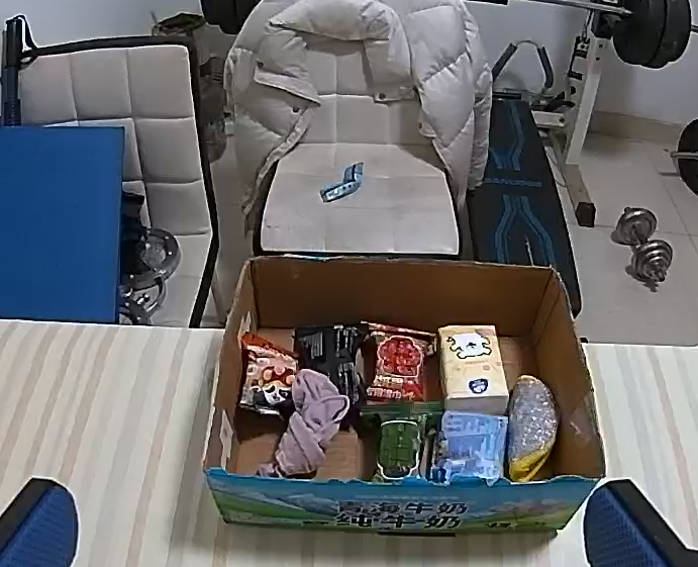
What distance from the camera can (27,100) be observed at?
1.062 meters

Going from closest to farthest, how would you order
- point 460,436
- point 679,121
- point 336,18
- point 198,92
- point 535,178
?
point 460,436, point 198,92, point 336,18, point 535,178, point 679,121

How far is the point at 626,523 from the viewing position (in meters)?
0.089

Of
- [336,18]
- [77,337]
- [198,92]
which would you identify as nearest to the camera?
[77,337]

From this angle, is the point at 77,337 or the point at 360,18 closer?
the point at 77,337

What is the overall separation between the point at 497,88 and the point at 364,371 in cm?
176.1

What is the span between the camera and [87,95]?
1.080 metres

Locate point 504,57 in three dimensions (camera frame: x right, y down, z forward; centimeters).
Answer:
(54.5, -78.8, 202.6)

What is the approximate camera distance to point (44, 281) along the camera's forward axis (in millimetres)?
1013

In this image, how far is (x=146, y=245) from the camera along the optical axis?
1200 mm

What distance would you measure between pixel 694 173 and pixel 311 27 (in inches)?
63.03

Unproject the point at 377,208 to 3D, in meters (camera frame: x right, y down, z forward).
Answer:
(0.060, -0.158, 1.309)

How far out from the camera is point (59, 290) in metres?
1.017

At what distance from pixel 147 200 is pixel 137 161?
8.9 centimetres

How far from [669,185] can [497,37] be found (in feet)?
2.757

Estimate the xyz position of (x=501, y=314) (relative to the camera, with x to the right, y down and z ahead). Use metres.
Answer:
(0.168, 0.034, 0.673)

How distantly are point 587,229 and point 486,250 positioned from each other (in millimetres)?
482

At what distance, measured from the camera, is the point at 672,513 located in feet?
1.806

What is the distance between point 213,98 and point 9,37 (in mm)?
978

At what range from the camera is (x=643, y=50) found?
1.625 m

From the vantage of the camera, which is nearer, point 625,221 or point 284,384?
point 284,384

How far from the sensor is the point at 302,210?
1.303 metres

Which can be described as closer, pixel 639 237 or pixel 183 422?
pixel 183 422
